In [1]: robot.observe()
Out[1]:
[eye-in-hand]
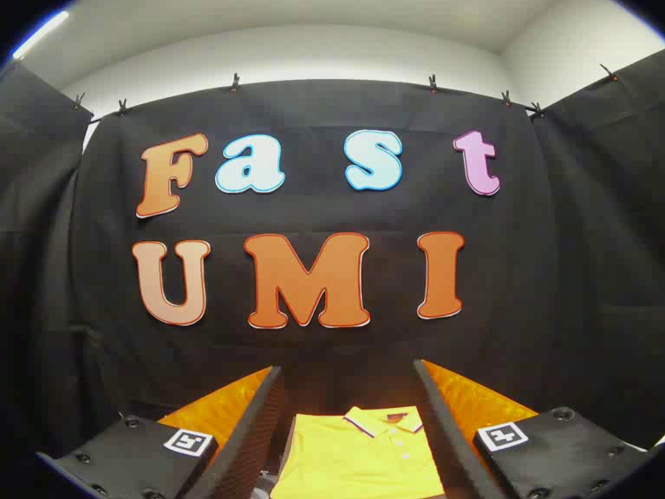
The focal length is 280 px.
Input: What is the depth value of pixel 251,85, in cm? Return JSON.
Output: {"value_cm": 99.8}
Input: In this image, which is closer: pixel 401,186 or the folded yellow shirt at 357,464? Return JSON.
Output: {"value": "folded yellow shirt at 357,464"}
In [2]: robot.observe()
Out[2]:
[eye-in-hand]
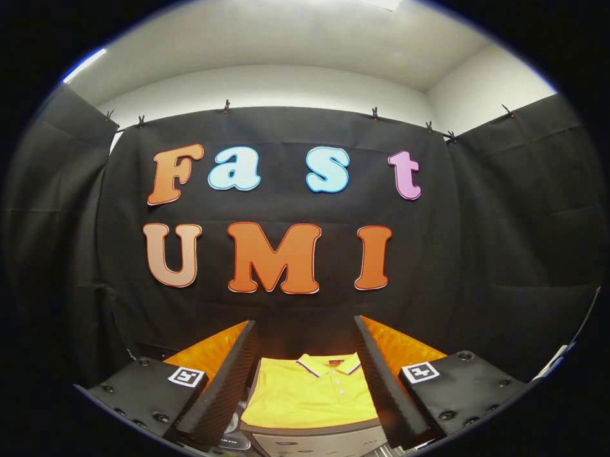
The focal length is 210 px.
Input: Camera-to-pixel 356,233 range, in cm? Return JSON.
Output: {"value_cm": 91.2}
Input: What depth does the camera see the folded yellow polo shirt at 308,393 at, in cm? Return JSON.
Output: {"value_cm": 33.7}
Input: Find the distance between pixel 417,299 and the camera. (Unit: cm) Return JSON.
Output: {"value_cm": 89.7}
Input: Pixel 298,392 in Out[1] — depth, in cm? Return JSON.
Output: {"value_cm": 82.6}
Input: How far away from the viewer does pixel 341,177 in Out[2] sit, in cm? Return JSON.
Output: {"value_cm": 96.4}
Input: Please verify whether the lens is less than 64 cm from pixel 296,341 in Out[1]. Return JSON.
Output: {"value": false}
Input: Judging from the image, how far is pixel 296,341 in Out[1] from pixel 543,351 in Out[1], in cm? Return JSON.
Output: {"value_cm": 98.9}
